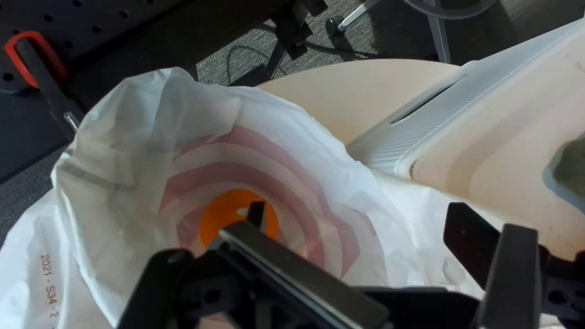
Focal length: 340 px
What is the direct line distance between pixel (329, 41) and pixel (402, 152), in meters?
1.181
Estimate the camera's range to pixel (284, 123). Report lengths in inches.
11.9
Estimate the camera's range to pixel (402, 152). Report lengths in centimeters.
25.4
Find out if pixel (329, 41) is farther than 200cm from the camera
No
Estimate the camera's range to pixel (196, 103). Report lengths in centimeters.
28.7
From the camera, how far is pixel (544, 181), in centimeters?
28.0
